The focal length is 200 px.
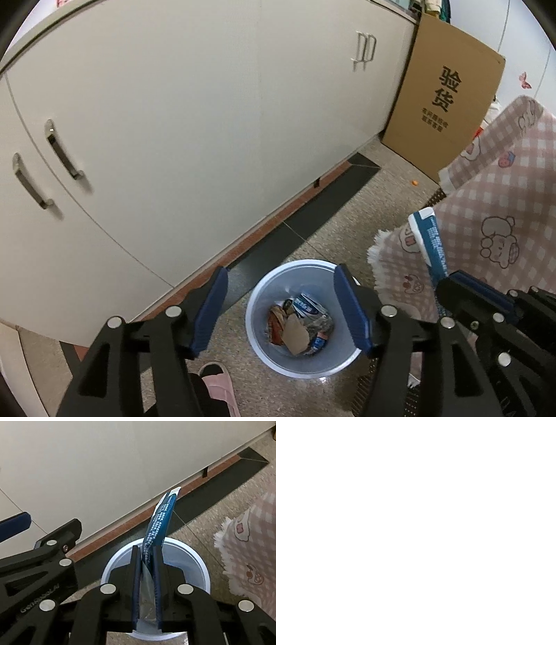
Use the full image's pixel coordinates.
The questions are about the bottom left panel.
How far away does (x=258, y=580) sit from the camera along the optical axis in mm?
329

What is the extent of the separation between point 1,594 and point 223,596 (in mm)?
672

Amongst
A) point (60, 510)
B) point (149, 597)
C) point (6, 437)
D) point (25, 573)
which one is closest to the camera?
point (25, 573)

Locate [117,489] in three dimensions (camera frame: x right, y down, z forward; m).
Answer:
(-0.066, -0.135, 0.606)

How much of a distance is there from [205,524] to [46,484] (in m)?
0.586

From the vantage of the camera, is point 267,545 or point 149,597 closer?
point 149,597

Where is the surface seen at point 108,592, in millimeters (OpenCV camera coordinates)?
(-12, 25, 80)

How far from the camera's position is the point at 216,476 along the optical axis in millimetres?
834

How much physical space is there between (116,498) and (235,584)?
1.459 ft

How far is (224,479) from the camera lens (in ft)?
2.685

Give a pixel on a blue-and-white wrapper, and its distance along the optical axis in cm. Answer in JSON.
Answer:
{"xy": [160, 525], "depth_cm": 13.9}

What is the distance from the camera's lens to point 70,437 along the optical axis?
0.386m

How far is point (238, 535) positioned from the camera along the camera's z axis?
0.957ft

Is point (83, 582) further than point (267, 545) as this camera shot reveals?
Yes

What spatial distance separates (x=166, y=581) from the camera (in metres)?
0.088

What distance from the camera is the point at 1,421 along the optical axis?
26.6 centimetres

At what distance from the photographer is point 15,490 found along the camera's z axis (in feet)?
1.343

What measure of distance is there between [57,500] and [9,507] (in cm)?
13.8
